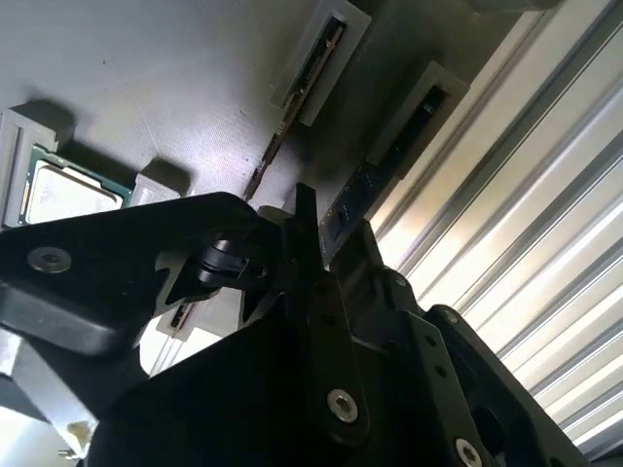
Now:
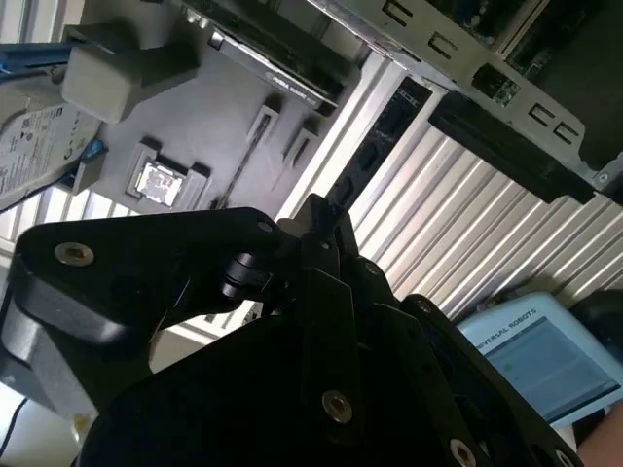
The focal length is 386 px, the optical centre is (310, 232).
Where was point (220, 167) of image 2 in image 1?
[211, 171]
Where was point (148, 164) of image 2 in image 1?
[40, 165]
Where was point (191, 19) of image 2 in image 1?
out of view
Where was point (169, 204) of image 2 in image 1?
hidden
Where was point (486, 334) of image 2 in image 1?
out of view
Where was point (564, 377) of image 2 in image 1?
out of view
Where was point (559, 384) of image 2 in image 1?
out of view
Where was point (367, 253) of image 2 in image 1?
[499, 336]
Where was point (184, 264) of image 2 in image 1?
on the gripper
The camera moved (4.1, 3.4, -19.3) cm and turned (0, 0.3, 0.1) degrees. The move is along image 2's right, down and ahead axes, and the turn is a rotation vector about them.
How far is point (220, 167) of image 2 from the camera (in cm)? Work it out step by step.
Match in image 1: (211, 171)
Lens distortion: small
Without the rotation = (211, 171) rotated by (0, -0.3, -0.1) degrees = (209, 171)
Shift in x = 209 − 220 = -11 px
Pixels from centre = 209 − 310 = -101 px
Depth = (focal length × move right − pixels from centre × move ahead) ÷ shift = (386 × 4.1 − (-101) × (-19.3)) ÷ (-11) = (1582.6 − 1949.3) ÷ (-11) = -366.7 ÷ (-11) = 33.3 cm
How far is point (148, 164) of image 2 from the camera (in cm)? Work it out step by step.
Match in image 1: (40, 165)
Lens distortion: small
Without the rotation = (40, 165) rotated by (0, -0.3, -0.1) degrees = (37, 165)
Shift in x = 37 − 148 = -111 px
Pixels from centre = 37 − 310 = -273 px
Depth = (focal length × move right − pixels from centre × move ahead) ÷ shift = (386 × 4.1 − (-273) × (-19.3)) ÷ (-111) = (1582.6 − 5268.9) ÷ (-111) = -3686.3 ÷ (-111) = 33.2 cm
